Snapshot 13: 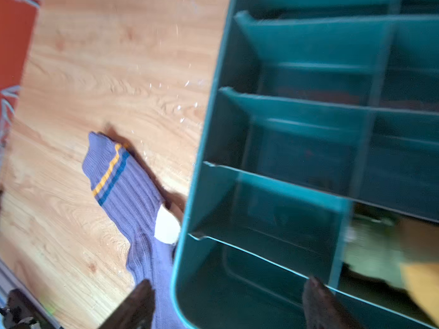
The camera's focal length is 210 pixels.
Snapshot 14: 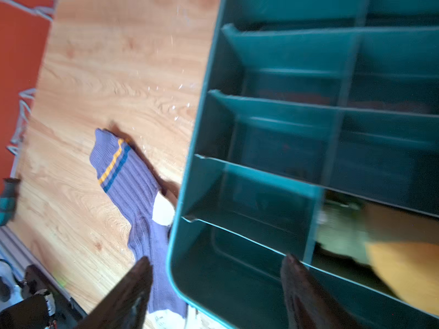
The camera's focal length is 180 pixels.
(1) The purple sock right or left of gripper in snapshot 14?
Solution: left
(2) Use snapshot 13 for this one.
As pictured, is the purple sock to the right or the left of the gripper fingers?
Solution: left
